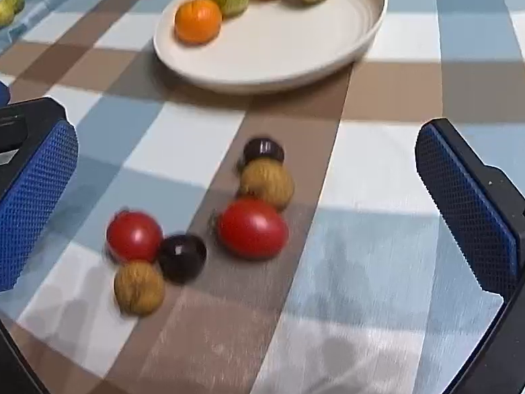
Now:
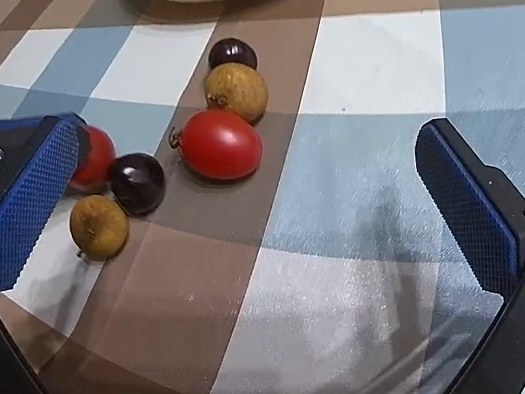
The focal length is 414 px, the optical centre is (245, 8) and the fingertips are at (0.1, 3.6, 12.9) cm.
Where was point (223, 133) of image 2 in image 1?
[256, 219]
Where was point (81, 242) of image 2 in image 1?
[125, 303]
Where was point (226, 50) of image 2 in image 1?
[259, 147]
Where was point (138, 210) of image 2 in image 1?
[178, 278]
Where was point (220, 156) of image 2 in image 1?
[252, 238]
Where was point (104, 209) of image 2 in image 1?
[148, 275]
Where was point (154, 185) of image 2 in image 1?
[197, 261]
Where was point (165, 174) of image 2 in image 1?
[206, 252]
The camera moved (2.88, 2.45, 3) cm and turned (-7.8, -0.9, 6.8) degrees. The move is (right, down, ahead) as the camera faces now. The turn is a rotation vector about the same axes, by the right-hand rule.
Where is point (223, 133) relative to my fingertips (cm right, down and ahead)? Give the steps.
Same point in image 1: (256, 219)
Lens distortion: too large to triangulate
Depth: about 16.0 cm
Right of the camera: about -0.9 cm
Down from the camera: about 5.0 cm
Offset = (right, down, depth) - fingertips = (-0.9, 5.0, 16.0) - (0.1, 3.6, 12.9) = (-1.0, 1.4, 3.1) cm
Would closing now pinch that exact spot? no
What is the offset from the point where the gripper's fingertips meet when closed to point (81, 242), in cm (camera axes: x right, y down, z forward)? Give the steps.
Same point in image 1: (125, 303)
Lens distortion: too large to triangulate
Depth: about 14.1 cm
Right of the camera: about -6.8 cm
Down from the camera: about 9.7 cm
Offset = (right, down, depth) - fingertips = (-6.8, 9.7, 14.1) - (0.1, 3.6, 12.9) = (-6.9, 6.1, 1.2) cm
Would closing now pinch that exact spot? no
